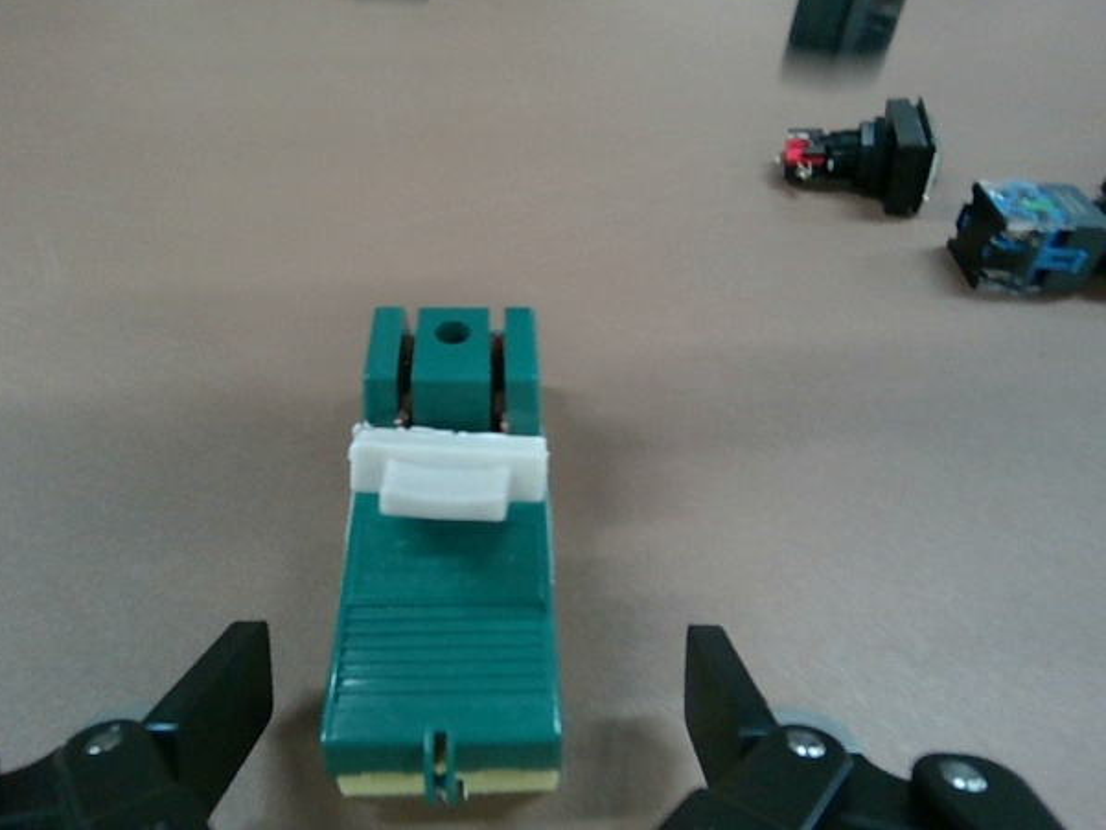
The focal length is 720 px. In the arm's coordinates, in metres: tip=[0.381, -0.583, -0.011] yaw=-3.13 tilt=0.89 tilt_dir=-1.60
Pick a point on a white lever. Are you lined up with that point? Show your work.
White lever: pixel (451, 473)
Where the gripper would land, going straight down: (478, 665)
Error right in the image ≈ -0.005 m
Error up in the image ≈ 0.013 m
Image right, in the arm's axes = (cos(yaw), sin(yaw)) = (cos(-3.13), sin(-3.13)) = (-1.000, -0.012)
Image up, in the arm's axes = (-sin(yaw), cos(yaw)) = (0.012, -1.000)
Move = error right · image right + error up · image up = -0.005 · (-1.000, -0.012) + 0.013 · (0.012, -1.000) = (0.005, -0.013) m
New position = tip + move = (0.381, -0.583) + (0.005, -0.013) = (0.386, -0.596) m
Distance to move = √(0.005² + (-0.013)²) = 0.014 m
Lined up (within 0.02 m)? 0.014 < 0.02, so yes
